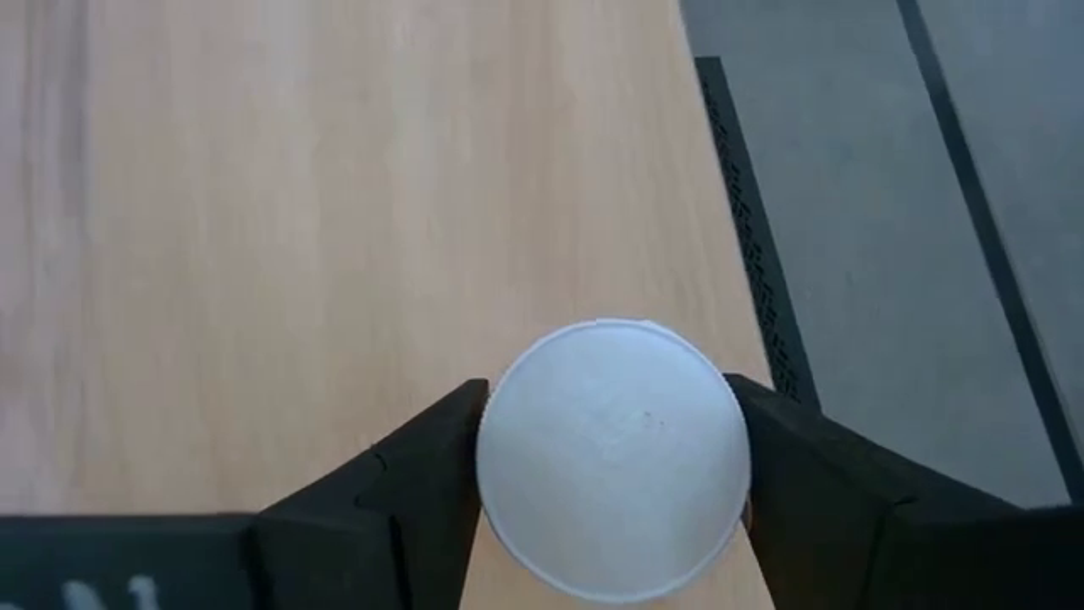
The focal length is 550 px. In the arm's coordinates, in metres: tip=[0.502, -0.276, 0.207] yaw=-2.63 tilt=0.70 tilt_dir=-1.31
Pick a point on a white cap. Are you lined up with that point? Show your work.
White cap: at (613, 461)
Where the gripper would land if lowered straight down: (604, 403)
Offset right in the picture ≈ -0.005 m
Offset up in the picture ≈ -0.012 m
Picture right, in the arm's axes = (cos(yaw), sin(yaw)) = (cos(-2.63), sin(-2.63)) = (-0.872, -0.490)
Picture up, in the arm's axes = (-sin(yaw), cos(yaw)) = (0.490, -0.872)
Move = offset right · picture right + offset up · picture up = -0.005 · (-0.872, -0.490) + (-0.012) · (0.490, -0.872) = (-0.002, 0.013) m
New position = tip + move = (0.502, -0.276) + (-0.002, 0.013) = (0.500, -0.263) m
Length of the move = √((-0.002)² + 0.013²) = 0.013 m
Lined up (within 0.02 m)? 0.013 < 0.02, so yes
